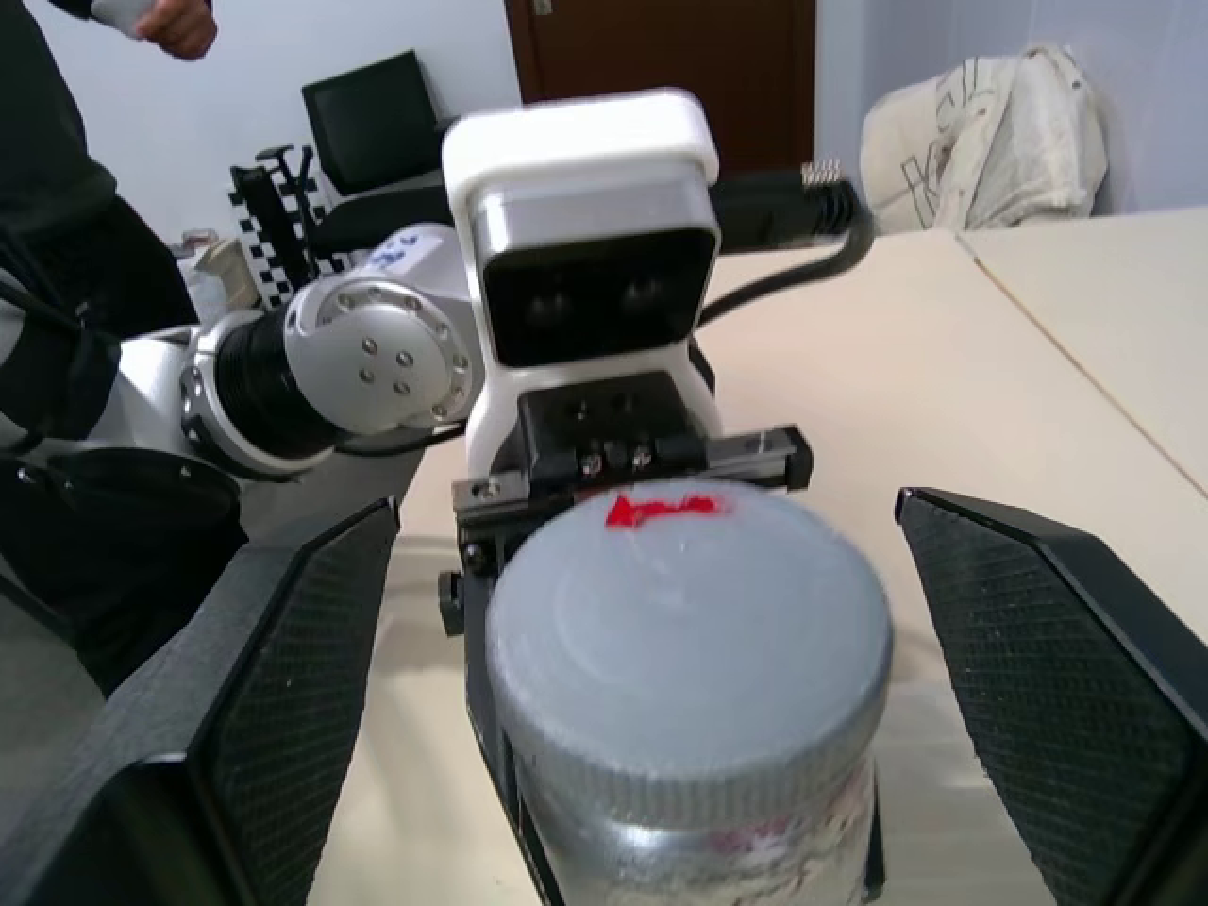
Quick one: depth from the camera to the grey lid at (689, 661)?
Looks like 0.07 meters.
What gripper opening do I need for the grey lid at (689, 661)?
Just about 0.04 meters.
